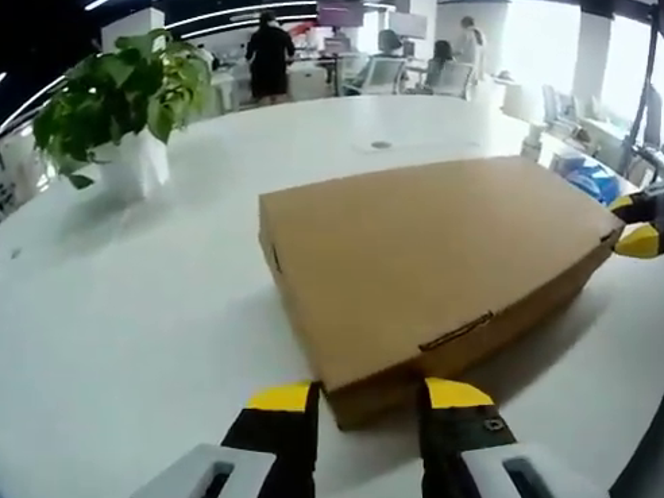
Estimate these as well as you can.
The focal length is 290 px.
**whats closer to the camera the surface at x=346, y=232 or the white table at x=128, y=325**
That would be the surface at x=346, y=232.

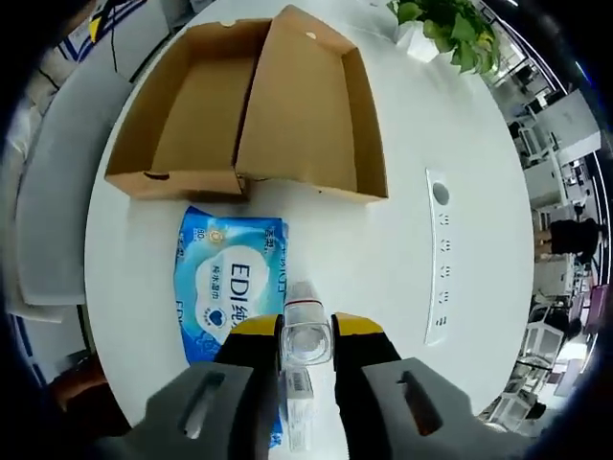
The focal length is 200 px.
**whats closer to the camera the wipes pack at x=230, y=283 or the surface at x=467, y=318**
That would be the wipes pack at x=230, y=283.

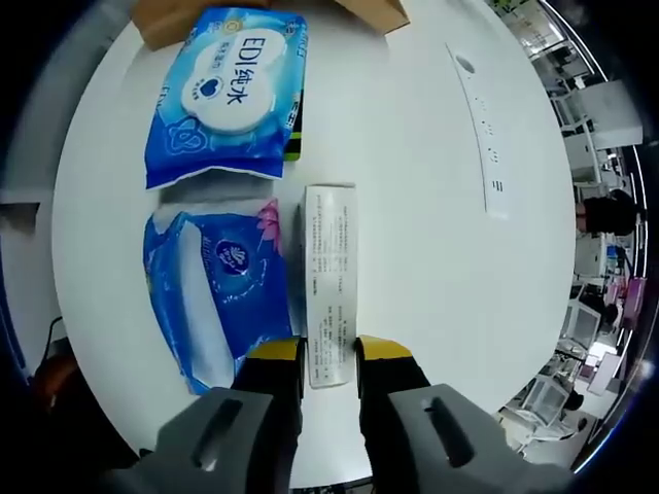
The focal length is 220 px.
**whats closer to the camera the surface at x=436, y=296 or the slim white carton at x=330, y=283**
That would be the slim white carton at x=330, y=283.

